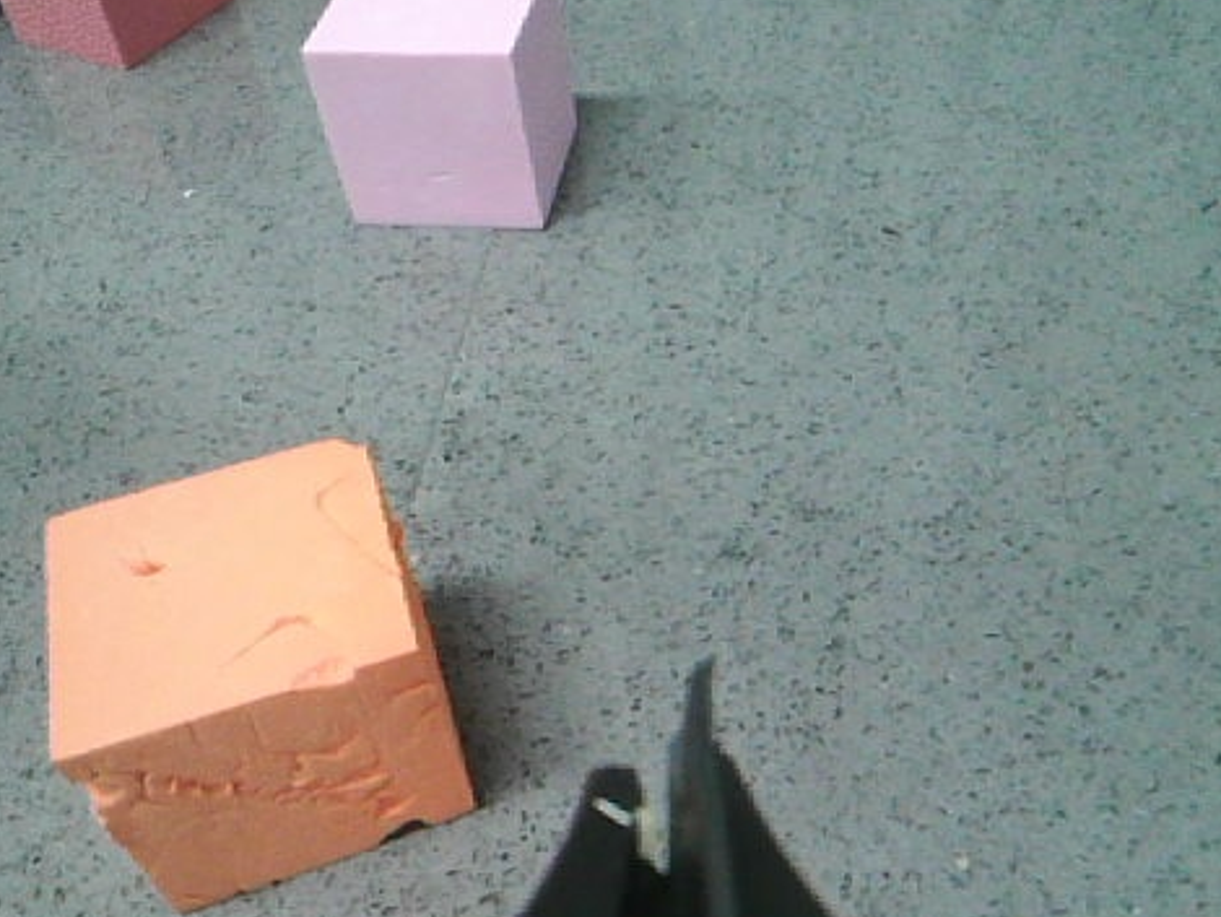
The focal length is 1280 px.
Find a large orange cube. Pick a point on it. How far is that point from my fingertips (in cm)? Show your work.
Where the fingertips would meet: at (673, 861), depth ≈ 11.7 cm
Large orange cube: at (253, 728), depth ≈ 22.6 cm
Forward = object depth - fingertip depth = 22.6 - 11.7 = 10.9 cm
Right of the fingertips ≈ -7.1 cm
Down from the fingertips ≈ 0.7 cm
Total distance = √(forward² + right² + down²) = √(10.9² + (-7.1)² + 0.7²) = 13.0 cm
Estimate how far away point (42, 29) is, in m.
0.50
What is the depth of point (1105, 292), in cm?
36.4
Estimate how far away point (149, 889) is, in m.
0.26
